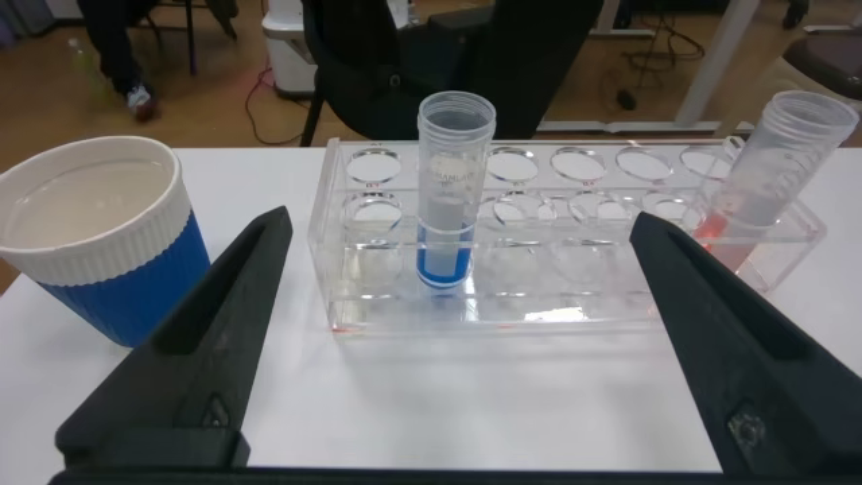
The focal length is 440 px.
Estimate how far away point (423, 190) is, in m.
0.184
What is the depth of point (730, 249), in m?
0.211
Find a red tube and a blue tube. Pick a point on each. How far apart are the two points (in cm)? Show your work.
Red tube: at (780, 170), depth ≈ 18.0 cm
Blue tube: at (451, 189), depth ≈ 17.6 cm
Difference across the image ≈ 13.8 cm
Depth difference = 18.0 - 17.6 = 0.4 cm
Straight-line distance = sqrt(difference across the image^2 + depth difference^2) = sqrt(13.8^2 + 0.4^2) = 13.8 cm
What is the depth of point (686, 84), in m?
1.967
